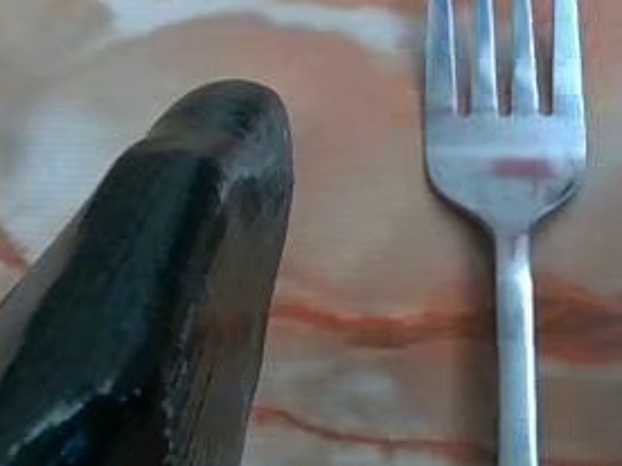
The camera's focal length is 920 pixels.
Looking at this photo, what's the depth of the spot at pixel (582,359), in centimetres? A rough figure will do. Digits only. 11
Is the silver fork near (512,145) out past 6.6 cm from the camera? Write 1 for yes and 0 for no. 1
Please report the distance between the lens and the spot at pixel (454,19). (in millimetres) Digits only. 140
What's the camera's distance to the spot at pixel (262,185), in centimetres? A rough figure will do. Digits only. 8
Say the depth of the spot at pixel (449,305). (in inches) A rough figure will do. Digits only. 5
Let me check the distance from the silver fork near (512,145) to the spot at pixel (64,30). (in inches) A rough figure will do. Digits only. 3
